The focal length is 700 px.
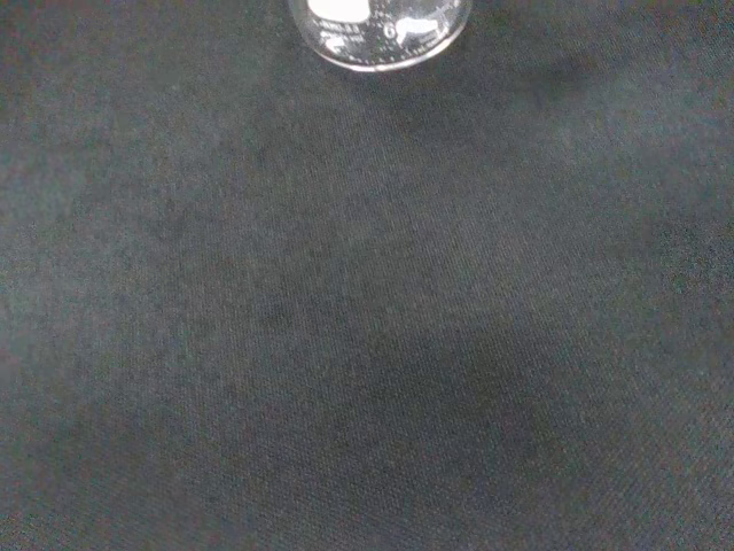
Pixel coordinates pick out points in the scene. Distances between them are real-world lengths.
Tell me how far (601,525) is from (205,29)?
0.164 metres

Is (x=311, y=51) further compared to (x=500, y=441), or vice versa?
(x=311, y=51)

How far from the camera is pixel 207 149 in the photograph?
0.579 feet

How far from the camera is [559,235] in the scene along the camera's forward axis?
150 millimetres

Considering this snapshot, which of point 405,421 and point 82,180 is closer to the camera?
point 405,421

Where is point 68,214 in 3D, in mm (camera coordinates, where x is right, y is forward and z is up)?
(-73, 171, 15)

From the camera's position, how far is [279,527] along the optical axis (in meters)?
0.125

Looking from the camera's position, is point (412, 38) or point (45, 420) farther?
point (412, 38)

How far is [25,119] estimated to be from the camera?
0.190 meters

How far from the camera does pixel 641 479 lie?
122 millimetres

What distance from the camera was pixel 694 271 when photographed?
0.141 meters

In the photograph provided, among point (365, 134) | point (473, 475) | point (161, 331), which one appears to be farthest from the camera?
point (365, 134)

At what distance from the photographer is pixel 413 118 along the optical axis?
173 mm

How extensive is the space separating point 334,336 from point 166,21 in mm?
118

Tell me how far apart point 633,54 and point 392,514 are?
12.5 centimetres

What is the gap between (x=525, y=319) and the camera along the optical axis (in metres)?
0.140

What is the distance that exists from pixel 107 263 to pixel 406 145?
0.075 metres

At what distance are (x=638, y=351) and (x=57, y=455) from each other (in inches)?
4.48

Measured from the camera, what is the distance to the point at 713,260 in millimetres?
142

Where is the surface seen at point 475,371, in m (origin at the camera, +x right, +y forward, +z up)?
(0.020, 0.136, -0.018)

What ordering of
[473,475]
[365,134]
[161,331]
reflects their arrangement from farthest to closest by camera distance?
[365,134], [161,331], [473,475]

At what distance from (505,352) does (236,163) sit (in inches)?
3.20

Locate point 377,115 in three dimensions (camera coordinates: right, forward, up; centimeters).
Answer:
(0.2, 17.5, 4.0)
